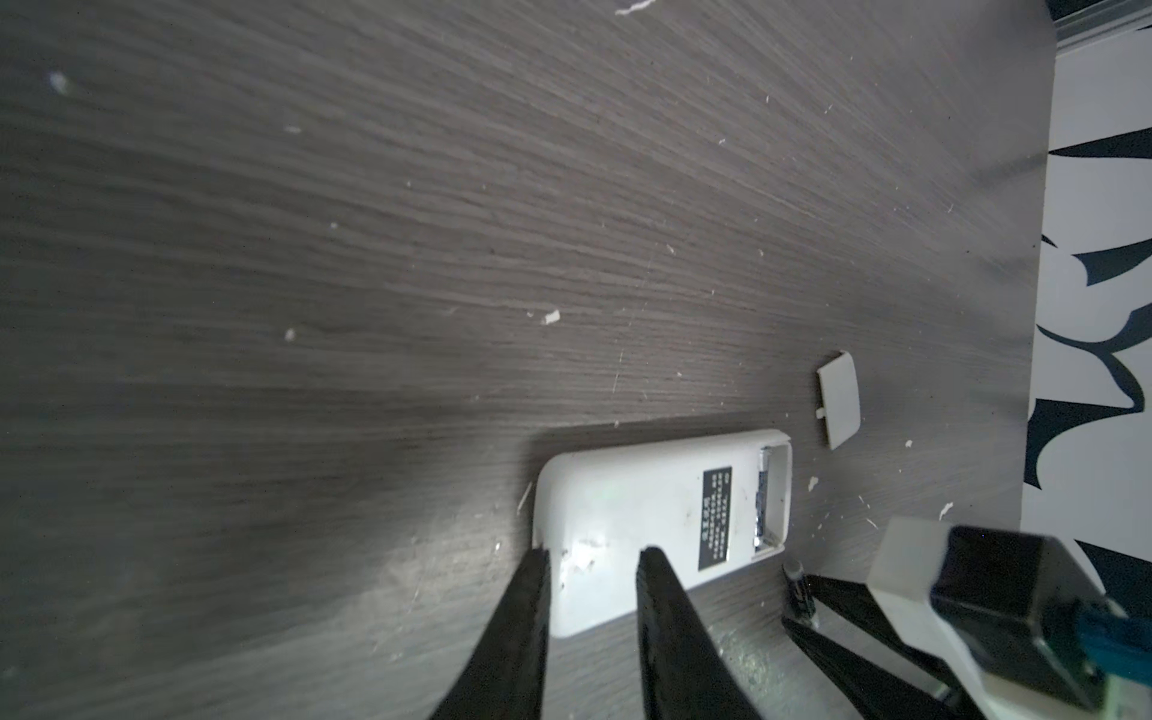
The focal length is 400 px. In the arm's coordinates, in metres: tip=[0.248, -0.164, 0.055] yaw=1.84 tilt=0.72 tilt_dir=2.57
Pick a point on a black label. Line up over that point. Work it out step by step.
Black label: at (717, 478)
Spot straight below the gripper: (507, 510)
Error right in the picture ≈ 0.081 m
Error up in the picture ≈ 0.000 m
Picture right, in the arm's axes = (cos(yaw), sin(yaw)) = (cos(1.84), sin(1.84)) = (-0.266, 0.964)
Picture up, in the arm's axes = (-sin(yaw), cos(yaw)) = (-0.964, -0.266)
Move = error right * picture right + error up * picture up = 0.081 * (-0.266, 0.964) + 0.000 * (-0.964, -0.266) = (-0.022, 0.078) m
Target = tip + move = (0.248, -0.164) + (-0.022, 0.078) = (0.226, -0.086) m
Distance to move = sqrt((-0.022)^2 + 0.078^2) = 0.081 m
Lined up before the move (within 0.02 m)? 0.081 >= 0.02, so no
